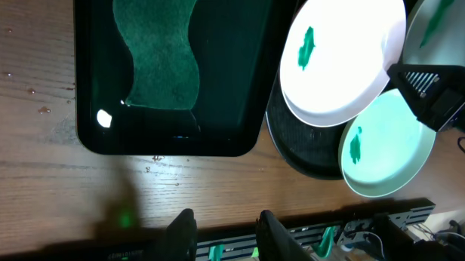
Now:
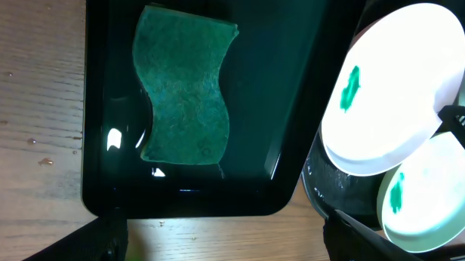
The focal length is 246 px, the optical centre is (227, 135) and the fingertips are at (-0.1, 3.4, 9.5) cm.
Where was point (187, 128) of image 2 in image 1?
[162, 77]
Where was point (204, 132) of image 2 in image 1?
[177, 80]
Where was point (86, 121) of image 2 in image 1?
[77, 72]
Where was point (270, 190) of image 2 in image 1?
[239, 136]
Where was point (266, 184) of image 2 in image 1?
[236, 133]
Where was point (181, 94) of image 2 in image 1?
[155, 46]
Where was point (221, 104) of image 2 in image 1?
[191, 57]
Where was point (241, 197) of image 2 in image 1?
[215, 143]
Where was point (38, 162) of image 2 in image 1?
[38, 110]
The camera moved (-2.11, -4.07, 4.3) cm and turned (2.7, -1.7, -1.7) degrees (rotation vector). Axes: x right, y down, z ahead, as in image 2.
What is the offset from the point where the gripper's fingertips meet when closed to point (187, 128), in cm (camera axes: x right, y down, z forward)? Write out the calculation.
In image 1: (162, 77)
Lens distortion: small
With the camera's turn undone = (162, 77) rotated by (-2.7, 1.7, 1.7) degrees = (172, 88)
Parallax in y = 88 - 128 = -40 px
Pixels from centre = 88 - 135 = -47 px
Depth = (focal length · move down - pixels from centre · move ahead) / parallax = (246 · (-4.07) - (-47) · 4.3) / (-40) = (-1001.22 - (-202.1)) / (-40) = -799.12 / (-40) = 20.0 cm
Right of the camera = (x - centre x) · depth / focal length = (187 - 227) · 20.0 / 246 = -3.3 cm
Down from the camera = (y - centre y) · depth / focal length = (128 - 135) · 20.0 / 246 = -0.6 cm
Offset = (right, down, depth) - fingertips = (-3.3, -0.6, 20.0) - (-0.1, 3.4, 9.5) = (-3.2, -4.0, 10.5) cm
Between the fingers? no
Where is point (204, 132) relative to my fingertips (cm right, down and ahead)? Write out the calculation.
In image 1: (177, 80)
Lens distortion: small
With the camera's turn undone = (177, 80) rotated by (-2.7, 1.7, 1.7) degrees = (186, 91)
Parallax in y = 91 - 132 = -41 px
Pixels from centre = 91 - 135 = -44 px
Depth = (focal length · move down - pixels from centre · move ahead) / parallax = (246 · (-4.07) - (-44) · 4.3) / (-41) = (-1001.22 - (-189.2)) / (-41) = -812.02 / (-41) = 19.8 cm
Right of the camera = (x - centre x) · depth / focal length = (204 - 227) · 19.8 / 246 = -1.9 cm
Down from the camera = (y - centre y) · depth / focal length = (132 - 135) · 19.8 / 246 = -0.2 cm
Offset = (right, down, depth) - fingertips = (-1.9, -0.2, 19.8) - (-0.1, 3.4, 9.5) = (-1.8, -3.6, 10.3) cm
Between the fingers? no
